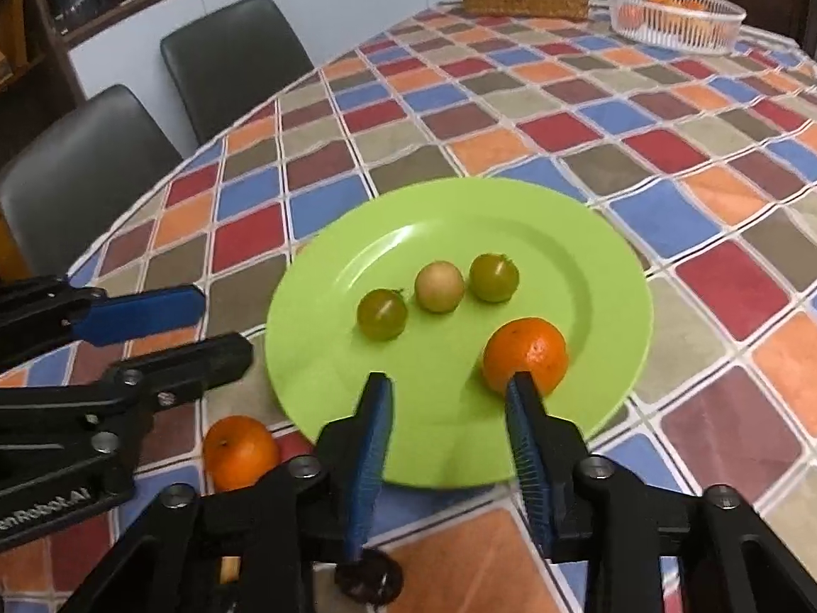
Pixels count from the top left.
Query: Would a person carrying the green plate at pixel (599,304) over to the dark fruit at pixel (370,575) have to move it toward the right or the left side of the photo?
Result: left
Query: To get the dark fruit at pixel (370,575) over to the green plate at pixel (599,304), would it have to move closer to the camera or farther from the camera?
Result: farther
Query: Is the tan round fruit at pixel (440,286) narrower than 2 inches or not?
Result: yes
Query: Okay, so there's the tan round fruit at pixel (440,286). Is the dark fruit at pixel (370,575) closer to the camera than that, or farther?
Result: closer
